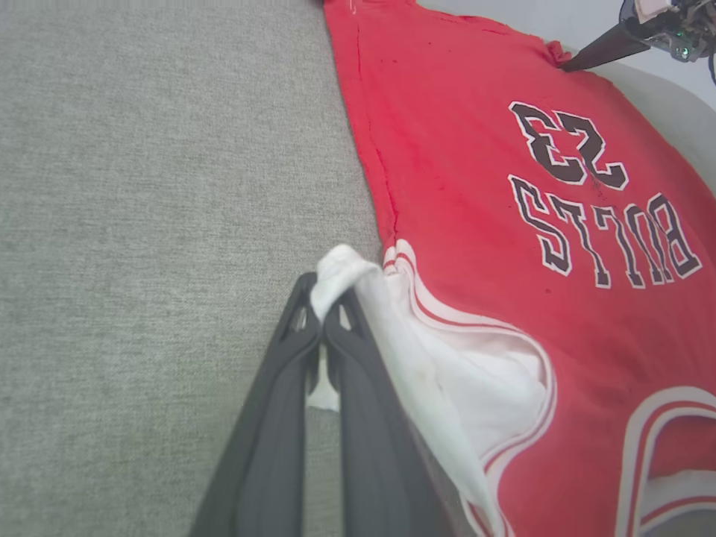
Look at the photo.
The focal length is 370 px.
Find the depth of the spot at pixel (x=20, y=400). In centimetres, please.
11.8 cm

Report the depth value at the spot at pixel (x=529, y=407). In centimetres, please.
16.7 cm

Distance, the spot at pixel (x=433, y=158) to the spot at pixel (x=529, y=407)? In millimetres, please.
148 mm

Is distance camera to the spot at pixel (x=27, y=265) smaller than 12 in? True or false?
True

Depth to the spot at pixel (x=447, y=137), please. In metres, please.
0.243 m

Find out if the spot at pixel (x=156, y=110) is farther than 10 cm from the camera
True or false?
True

